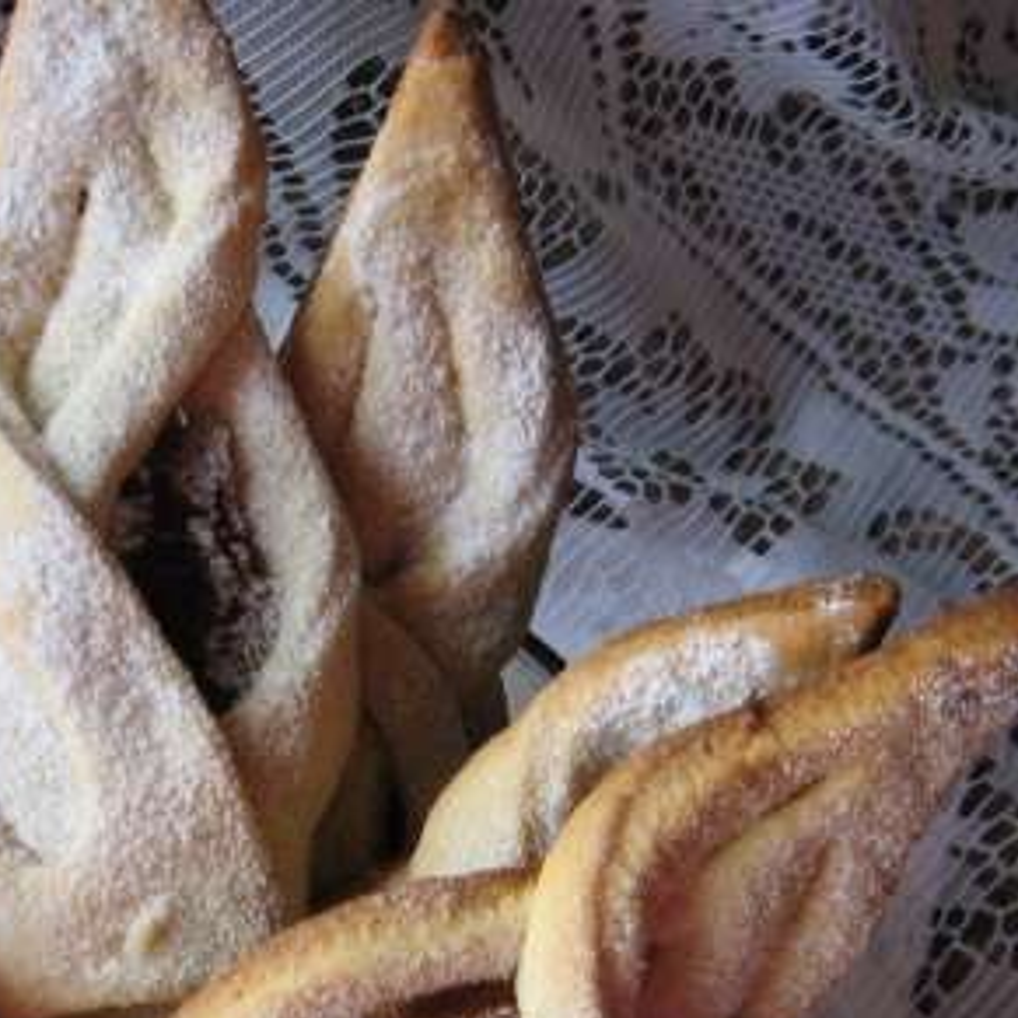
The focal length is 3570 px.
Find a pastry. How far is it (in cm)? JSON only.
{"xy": [439, 414], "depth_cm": 41.3}
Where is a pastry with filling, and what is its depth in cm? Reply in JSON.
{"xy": [652, 886], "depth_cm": 36.3}
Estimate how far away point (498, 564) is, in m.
0.41
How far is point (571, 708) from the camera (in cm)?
38.6
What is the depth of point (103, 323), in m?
0.40
